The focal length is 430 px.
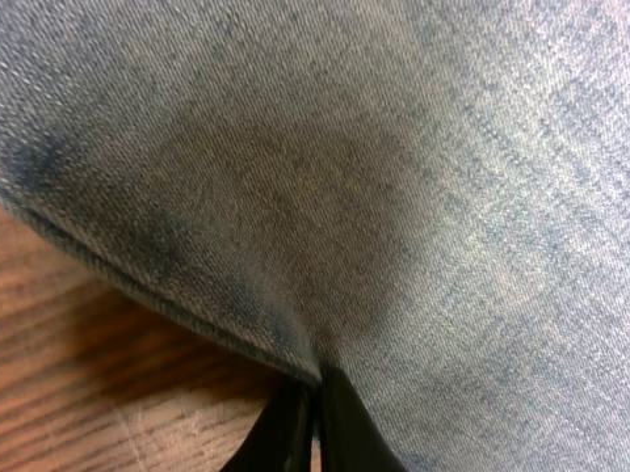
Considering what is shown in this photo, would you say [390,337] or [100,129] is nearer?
[100,129]

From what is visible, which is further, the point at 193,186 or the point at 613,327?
the point at 613,327

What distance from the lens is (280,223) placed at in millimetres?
83

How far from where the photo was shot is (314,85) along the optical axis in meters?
0.078

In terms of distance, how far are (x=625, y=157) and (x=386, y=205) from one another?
5.4 centimetres

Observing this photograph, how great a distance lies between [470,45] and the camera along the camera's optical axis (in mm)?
80

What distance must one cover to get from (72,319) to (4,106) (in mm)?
41

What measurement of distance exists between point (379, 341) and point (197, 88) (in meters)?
0.063

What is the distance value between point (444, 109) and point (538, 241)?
37 mm

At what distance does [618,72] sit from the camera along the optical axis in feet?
0.283

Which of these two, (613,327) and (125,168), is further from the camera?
(613,327)

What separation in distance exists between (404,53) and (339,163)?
2.4 centimetres

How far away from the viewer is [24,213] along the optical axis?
75 mm

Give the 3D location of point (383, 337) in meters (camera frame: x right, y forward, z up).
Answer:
(0.015, 0.094, -0.022)

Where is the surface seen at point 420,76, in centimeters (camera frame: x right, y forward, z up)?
(2.0, 8.1, 3.0)

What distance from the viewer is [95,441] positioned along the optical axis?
0.300 ft

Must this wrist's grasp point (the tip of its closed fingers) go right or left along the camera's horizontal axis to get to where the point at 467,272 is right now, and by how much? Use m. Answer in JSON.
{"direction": "right", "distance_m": 0.034}

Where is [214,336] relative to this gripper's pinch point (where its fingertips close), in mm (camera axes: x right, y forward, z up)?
(-20, -8, 14)

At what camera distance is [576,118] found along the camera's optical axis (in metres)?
0.087

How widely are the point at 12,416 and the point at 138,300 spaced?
3.7 cm

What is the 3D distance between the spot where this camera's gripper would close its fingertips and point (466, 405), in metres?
0.038

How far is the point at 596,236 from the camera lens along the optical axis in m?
0.095

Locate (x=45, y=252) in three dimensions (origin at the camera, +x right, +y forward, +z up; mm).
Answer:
(-51, 79, -3)

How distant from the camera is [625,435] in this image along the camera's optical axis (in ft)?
0.364
